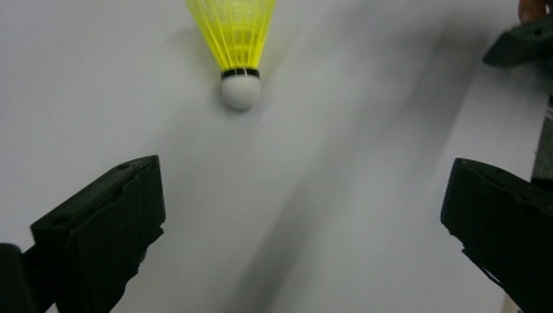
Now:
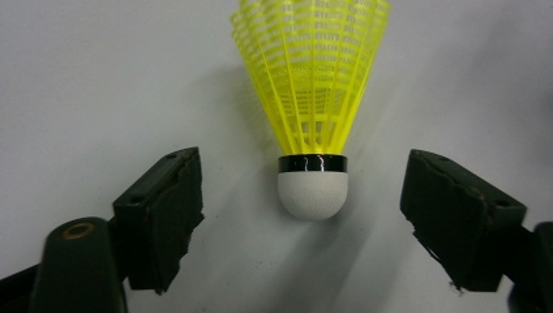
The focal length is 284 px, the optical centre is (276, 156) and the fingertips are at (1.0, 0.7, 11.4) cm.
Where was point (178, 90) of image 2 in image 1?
[156, 46]
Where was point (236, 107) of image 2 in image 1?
[196, 55]
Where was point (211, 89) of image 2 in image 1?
[178, 44]
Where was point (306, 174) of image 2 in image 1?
[234, 78]
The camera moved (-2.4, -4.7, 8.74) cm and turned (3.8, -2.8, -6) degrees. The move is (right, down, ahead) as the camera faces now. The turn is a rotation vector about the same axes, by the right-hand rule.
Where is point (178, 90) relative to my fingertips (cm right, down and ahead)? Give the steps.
In image 1: (156, 46)
Lens distortion: small
With the camera's turn undone = (156, 46) rotated by (-3.8, 2.8, 6) degrees = (185, 58)
Disparity in y = 58 - 90 = -32 px
Pixels from centre = 58 - 156 = -98 px
Depth = (focal length × move down - pixels from centre × move ahead) / disparity = (284 × (-4.7) - (-98) × 8.74) / (-32) = (-1334.8 - (-856.52)) / (-32) = -478.28 / (-32) = 14.9 cm
Right of the camera = (x - centre x) × depth / focal length = (178 - 276) × 14.9 / 284 = -5.1 cm
Down from the camera = (y - centre y) × depth / focal length = (90 - 156) × 14.9 / 284 = -3.5 cm
From the fingertips = (right, down, depth) - fingertips = (-5.1, -3.5, 14.9) - (1.0, 0.7, 11.4) = (-6.1, -4.2, 3.5) cm
Between the fingers? no
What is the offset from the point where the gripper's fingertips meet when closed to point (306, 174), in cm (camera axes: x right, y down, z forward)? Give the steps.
In image 1: (234, 78)
Lens distortion: small
With the camera's turn undone = (234, 78) rotated by (-3.8, 2.8, 6) degrees = (256, 95)
Disparity in y = 95 - 174 = -79 px
Pixels from centre = 95 - 156 = -61 px
Depth = (focal length × move down - pixels from centre × move ahead) / disparity = (284 × (-4.7) - (-61) × 8.74) / (-79) = (-1334.8 - (-533.14)) / (-79) = -801.66 / (-79) = 10.1 cm
Right of the camera = (x - centre x) × depth / focal length = (306 - 276) × 10.1 / 284 = 1.1 cm
Down from the camera = (y - centre y) × depth / focal length = (174 - 156) × 10.1 / 284 = 0.6 cm
From the fingertips = (right, down, depth) - fingertips = (1.1, 0.6, 10.1) - (1.0, 0.7, 11.4) = (0.1, -0.1, -1.3) cm
Between the fingers? yes
